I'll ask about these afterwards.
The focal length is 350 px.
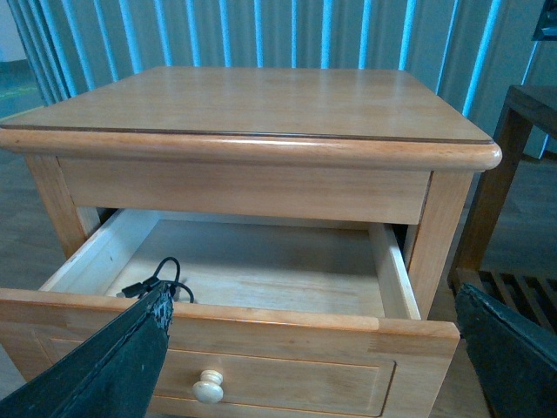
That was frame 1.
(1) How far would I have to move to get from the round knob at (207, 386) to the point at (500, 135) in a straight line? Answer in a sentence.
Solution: I get 660 mm.
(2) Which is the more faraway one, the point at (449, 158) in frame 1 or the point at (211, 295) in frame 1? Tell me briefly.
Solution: Farther: the point at (211, 295) in frame 1
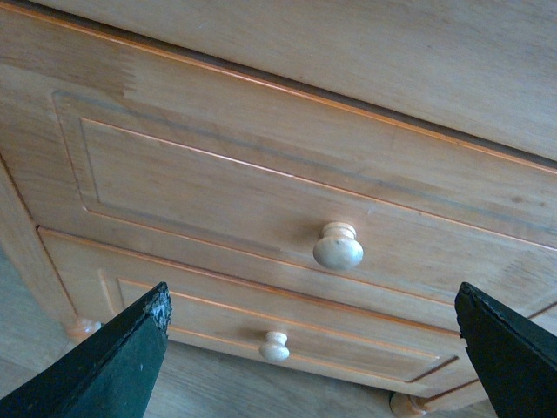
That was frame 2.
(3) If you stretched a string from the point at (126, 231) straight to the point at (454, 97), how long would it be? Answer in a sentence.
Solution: That's roughly 191 mm.
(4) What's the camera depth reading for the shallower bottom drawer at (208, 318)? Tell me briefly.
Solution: 292 mm or so.
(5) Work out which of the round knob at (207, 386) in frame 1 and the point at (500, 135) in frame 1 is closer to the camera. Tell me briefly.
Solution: Should be the round knob at (207, 386) in frame 1.
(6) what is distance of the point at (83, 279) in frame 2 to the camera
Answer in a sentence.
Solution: The depth is 275 mm.
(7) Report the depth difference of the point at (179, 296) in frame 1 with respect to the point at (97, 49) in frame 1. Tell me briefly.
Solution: -1197 mm.
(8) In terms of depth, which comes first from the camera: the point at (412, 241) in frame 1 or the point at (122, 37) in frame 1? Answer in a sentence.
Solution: The point at (412, 241) in frame 1 is closer to the camera.
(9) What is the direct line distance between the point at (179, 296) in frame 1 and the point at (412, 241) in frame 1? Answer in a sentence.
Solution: The distance is about 276 mm.
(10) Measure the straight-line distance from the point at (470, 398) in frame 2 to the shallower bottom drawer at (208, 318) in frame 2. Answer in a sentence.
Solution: I'd say 270 mm.
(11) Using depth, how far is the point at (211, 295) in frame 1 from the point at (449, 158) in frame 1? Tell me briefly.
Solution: 298 mm
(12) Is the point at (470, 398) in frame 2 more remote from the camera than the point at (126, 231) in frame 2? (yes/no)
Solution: Yes.
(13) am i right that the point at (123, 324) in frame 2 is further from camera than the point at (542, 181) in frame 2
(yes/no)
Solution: No.
